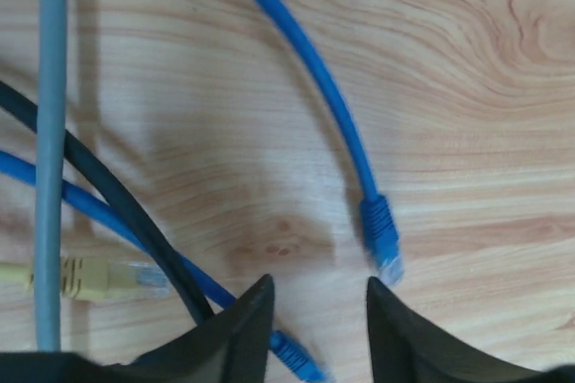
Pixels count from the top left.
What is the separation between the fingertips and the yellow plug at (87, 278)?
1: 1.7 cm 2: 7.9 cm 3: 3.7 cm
2
